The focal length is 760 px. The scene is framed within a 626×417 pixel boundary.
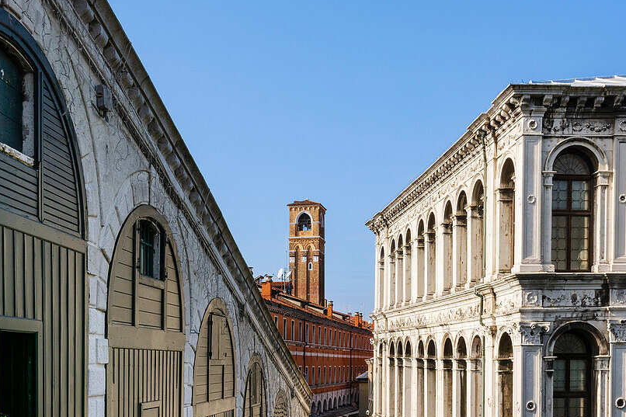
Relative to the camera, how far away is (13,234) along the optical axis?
6341mm

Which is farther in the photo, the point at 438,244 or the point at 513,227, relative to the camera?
the point at 438,244

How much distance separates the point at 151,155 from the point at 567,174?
10249 millimetres

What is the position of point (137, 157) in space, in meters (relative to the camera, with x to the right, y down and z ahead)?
(-2.23, -0.65, 9.73)

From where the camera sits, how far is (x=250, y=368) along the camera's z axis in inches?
697

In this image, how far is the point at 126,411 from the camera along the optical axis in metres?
9.04

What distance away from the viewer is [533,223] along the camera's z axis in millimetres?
16419

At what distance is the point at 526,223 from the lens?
16419mm

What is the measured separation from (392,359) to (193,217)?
18391mm

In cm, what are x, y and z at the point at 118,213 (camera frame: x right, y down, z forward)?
(-228, 6, 895)

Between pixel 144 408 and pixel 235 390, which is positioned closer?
pixel 144 408

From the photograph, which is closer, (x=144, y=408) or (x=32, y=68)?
(x=32, y=68)

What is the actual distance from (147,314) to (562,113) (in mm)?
10602

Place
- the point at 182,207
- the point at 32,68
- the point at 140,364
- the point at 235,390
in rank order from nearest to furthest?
the point at 32,68, the point at 140,364, the point at 182,207, the point at 235,390

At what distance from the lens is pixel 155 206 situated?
10392mm

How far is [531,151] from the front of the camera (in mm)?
16505

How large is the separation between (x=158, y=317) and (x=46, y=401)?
370 centimetres

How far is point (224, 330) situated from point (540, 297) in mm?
6744

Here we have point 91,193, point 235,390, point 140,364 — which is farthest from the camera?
point 235,390

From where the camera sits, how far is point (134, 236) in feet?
31.5

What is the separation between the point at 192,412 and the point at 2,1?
7.62 meters

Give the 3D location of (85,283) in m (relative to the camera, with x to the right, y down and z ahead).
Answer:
(-2.33, 0.77, 7.81)

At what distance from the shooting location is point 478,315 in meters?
18.7
